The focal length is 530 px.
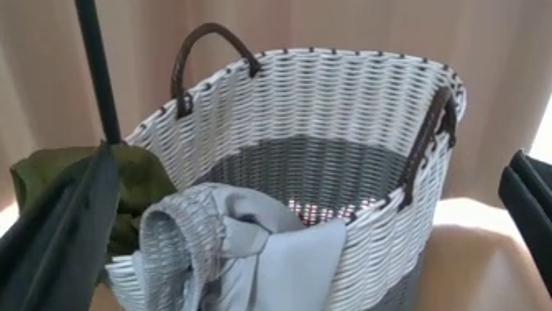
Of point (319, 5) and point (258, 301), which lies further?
point (319, 5)

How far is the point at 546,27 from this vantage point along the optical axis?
38.15 inches

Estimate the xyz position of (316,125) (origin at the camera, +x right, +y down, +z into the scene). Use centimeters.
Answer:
(6.2, -4.4, 82.1)

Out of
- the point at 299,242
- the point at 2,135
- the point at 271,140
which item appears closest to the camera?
the point at 299,242

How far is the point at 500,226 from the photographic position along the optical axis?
109.5 centimetres

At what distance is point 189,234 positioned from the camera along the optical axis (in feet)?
1.179

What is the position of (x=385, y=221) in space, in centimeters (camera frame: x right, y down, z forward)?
(9.3, 5.6, 45.4)

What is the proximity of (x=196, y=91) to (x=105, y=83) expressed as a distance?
104 millimetres

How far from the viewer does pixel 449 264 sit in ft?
3.346

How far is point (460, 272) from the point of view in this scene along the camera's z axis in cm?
100.6

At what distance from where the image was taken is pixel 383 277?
0.506 m

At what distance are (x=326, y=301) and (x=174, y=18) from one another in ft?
1.925

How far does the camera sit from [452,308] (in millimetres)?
941

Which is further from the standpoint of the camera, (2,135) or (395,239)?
(2,135)

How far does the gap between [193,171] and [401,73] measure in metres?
0.342

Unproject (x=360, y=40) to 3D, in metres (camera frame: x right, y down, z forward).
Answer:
(0.147, -0.198, 0.945)

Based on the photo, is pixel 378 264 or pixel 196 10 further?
pixel 196 10

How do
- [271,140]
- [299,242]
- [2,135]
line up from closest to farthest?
[299,242] → [271,140] → [2,135]

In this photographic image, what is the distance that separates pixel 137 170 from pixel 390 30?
0.603 m

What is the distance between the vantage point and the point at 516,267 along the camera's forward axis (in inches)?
40.04

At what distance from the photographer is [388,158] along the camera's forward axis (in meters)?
0.853

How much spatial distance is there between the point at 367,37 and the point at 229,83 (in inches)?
14.10

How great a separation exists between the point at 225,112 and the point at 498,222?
0.681 m
